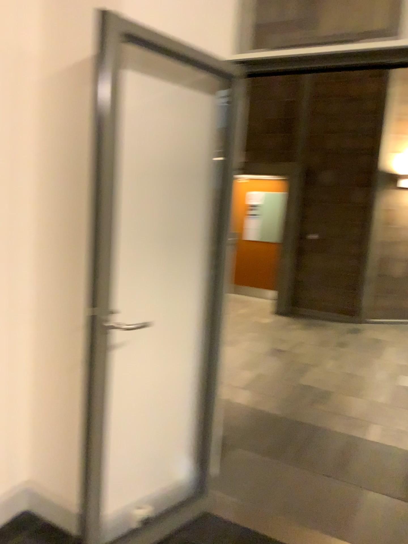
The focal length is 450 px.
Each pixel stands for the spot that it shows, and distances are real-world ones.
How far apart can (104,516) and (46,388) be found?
609 millimetres

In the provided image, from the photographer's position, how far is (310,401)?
12.0ft

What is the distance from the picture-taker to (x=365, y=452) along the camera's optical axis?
9.55 feet

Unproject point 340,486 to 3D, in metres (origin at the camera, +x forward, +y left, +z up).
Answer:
(2.51, -0.75, -1.19)

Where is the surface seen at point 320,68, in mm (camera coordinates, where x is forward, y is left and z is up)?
(1952, -498, 869)

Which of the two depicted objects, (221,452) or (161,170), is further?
(221,452)

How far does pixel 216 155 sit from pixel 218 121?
0.16m

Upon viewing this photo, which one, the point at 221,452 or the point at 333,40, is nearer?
the point at 333,40

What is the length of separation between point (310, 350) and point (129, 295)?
137 inches

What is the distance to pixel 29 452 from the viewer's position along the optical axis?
2.17 m

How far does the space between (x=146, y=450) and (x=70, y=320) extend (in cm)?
71

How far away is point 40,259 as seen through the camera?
2051 mm

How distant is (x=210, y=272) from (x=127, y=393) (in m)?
0.68

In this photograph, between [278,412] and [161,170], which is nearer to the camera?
[161,170]

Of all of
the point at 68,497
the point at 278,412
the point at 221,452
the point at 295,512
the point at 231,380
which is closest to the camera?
the point at 68,497

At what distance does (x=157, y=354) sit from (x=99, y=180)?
876mm

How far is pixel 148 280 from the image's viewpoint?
1991mm

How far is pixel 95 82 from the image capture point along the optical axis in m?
1.78

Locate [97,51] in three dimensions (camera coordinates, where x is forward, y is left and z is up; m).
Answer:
(1.76, 0.41, 0.85)

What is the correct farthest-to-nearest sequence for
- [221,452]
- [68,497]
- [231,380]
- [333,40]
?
[231,380], [221,452], [68,497], [333,40]

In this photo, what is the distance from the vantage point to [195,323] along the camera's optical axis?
7.34 feet

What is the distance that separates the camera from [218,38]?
2066mm

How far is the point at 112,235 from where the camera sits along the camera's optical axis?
1.64 m
